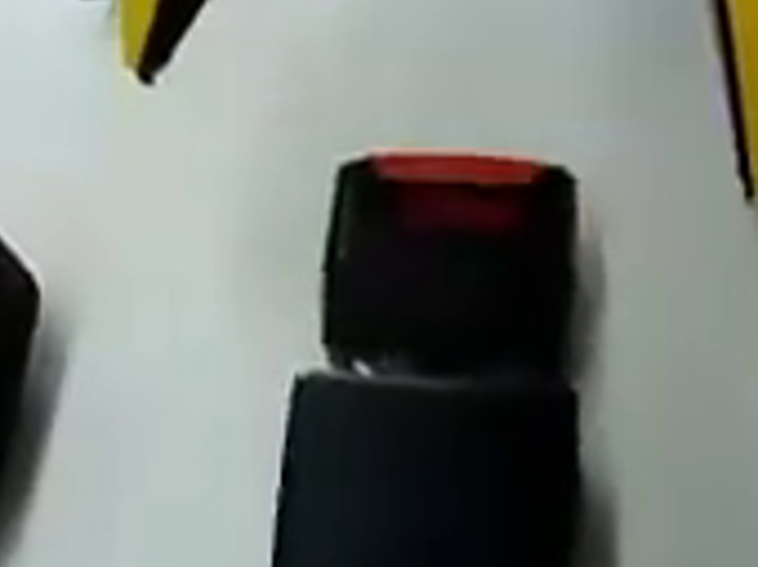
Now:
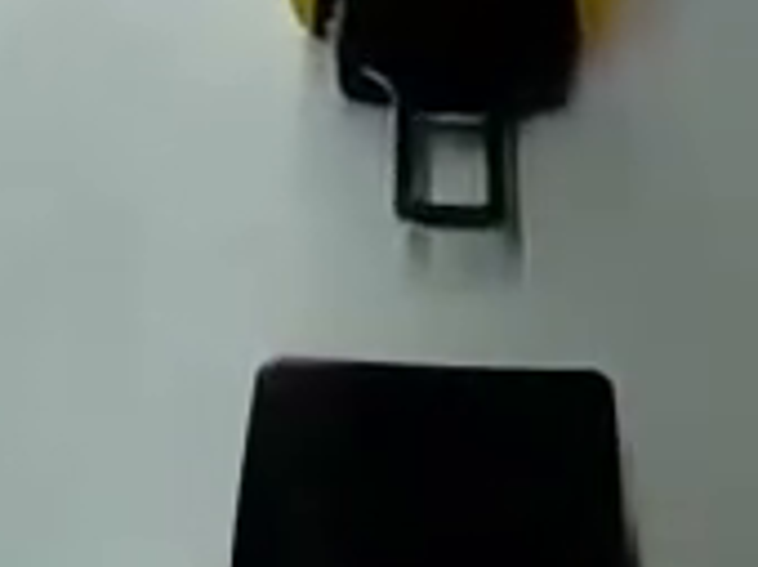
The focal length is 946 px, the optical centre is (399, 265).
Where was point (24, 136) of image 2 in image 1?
out of view
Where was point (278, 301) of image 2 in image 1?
out of view
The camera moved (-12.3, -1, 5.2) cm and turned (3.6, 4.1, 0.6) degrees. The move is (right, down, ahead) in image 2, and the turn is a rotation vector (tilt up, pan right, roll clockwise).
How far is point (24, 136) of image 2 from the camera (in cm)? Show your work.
Match in image 1: out of view, so can't triangulate
Depth by eye: about 19.9 cm
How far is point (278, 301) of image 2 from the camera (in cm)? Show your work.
Match in image 1: out of view, so can't triangulate
Depth by eye: about 17.0 cm
